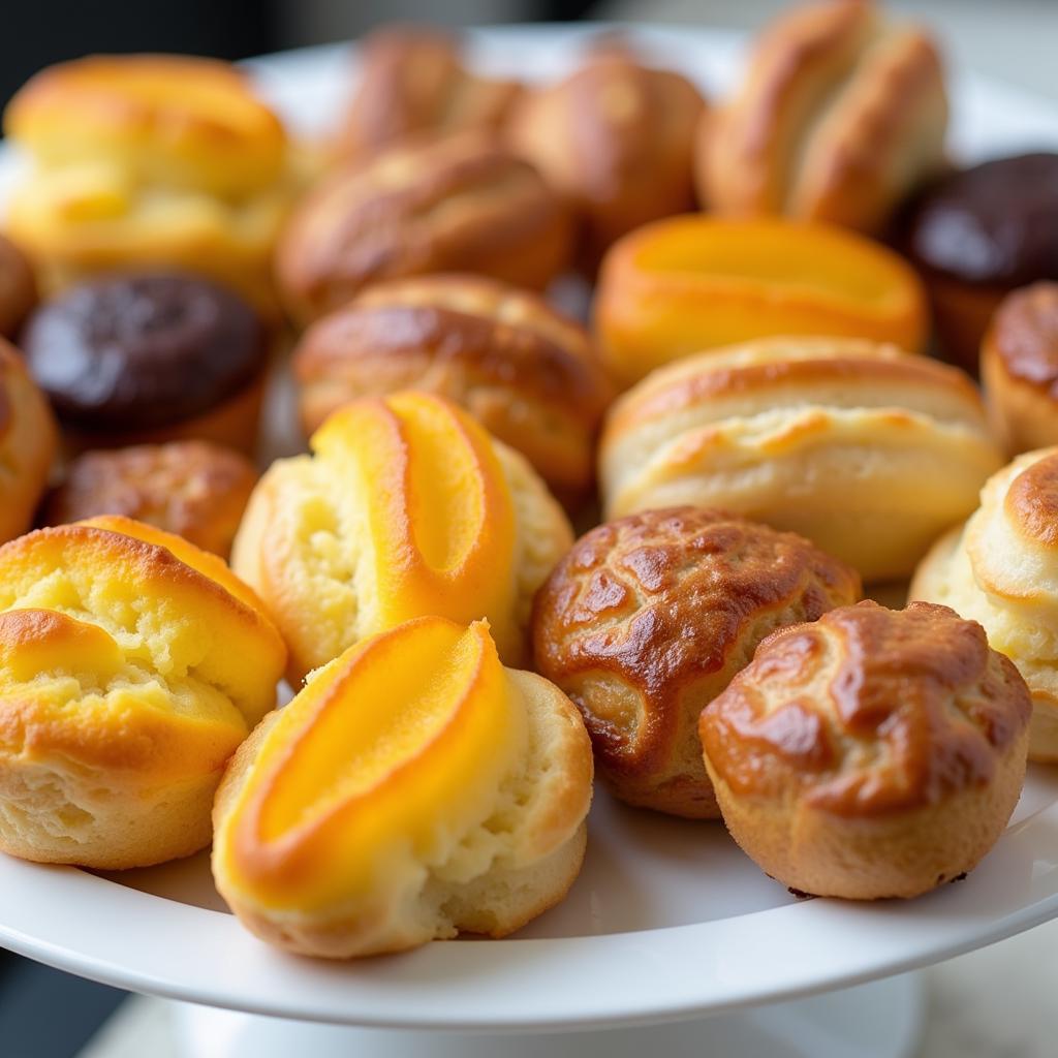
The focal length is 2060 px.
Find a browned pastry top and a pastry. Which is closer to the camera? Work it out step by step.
Browned pastry top: pixel (869, 710), depth ≈ 30.3 cm
Pastry: pixel (805, 445), depth ≈ 36.9 cm
Depths: 30.3 < 36.9
Closer to the camera: browned pastry top
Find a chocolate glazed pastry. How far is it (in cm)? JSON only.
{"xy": [149, 361], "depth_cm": 42.3}
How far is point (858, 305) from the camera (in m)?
0.423
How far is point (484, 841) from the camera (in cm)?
31.3
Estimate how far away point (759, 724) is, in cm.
31.0
